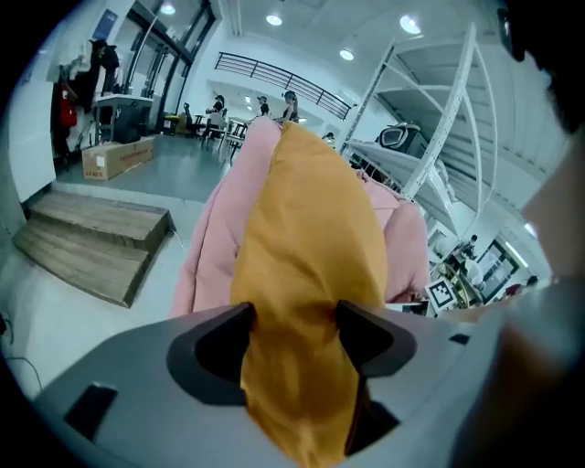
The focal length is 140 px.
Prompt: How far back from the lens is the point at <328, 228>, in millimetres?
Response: 99 millimetres

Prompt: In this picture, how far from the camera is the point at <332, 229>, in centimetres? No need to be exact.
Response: 10 centimetres

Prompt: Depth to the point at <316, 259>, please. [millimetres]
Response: 93 millimetres

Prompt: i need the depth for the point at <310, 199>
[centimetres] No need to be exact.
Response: 10 centimetres

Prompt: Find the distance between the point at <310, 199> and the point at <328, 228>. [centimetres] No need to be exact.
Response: 3 centimetres

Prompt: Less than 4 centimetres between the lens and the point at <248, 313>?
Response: nope

